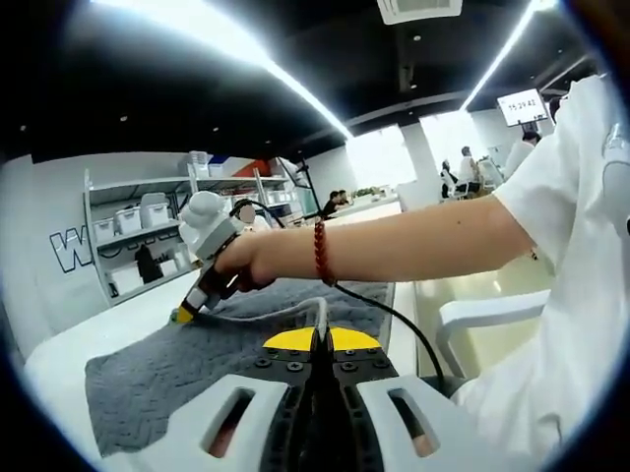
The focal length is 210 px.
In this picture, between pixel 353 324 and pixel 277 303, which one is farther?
pixel 277 303

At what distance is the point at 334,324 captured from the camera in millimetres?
189

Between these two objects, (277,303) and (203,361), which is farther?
(277,303)

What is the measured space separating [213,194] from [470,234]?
278mm

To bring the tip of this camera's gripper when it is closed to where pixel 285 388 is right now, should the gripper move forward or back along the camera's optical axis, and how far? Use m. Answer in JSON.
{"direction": "back", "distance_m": 0.071}

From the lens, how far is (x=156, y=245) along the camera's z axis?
2229 millimetres

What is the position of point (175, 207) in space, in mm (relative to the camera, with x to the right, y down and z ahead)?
(-2158, -411, 2587)

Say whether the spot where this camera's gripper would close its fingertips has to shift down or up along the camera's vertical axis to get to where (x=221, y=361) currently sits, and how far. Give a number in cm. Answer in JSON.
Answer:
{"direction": "down", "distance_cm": 6.9}

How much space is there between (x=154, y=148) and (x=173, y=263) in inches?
71.96

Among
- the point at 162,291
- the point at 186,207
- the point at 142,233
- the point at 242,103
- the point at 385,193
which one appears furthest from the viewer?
the point at 385,193

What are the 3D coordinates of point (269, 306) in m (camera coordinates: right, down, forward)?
(-0.072, 0.104, 0.285)

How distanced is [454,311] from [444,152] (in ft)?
19.036

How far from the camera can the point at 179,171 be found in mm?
2585

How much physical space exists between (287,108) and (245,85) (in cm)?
112.9

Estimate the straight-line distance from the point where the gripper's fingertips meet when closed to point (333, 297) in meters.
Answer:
0.139

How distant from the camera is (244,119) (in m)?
2.913

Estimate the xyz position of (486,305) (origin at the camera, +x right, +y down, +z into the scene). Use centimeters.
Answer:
(28.0, 11.7, 24.8)

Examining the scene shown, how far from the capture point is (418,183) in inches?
191.80

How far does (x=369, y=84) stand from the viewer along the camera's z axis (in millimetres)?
2923

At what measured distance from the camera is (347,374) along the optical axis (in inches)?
2.52

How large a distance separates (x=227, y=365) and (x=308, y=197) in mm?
2138

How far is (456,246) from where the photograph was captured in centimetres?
15.0

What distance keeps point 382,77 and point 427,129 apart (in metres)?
2.612

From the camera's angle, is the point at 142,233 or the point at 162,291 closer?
the point at 162,291

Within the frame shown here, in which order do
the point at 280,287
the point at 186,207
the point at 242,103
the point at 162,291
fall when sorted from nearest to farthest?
1. the point at 186,207
2. the point at 280,287
3. the point at 162,291
4. the point at 242,103

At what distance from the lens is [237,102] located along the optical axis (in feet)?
7.909

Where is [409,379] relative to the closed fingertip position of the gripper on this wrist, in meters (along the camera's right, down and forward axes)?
(0.034, -0.001, -0.070)
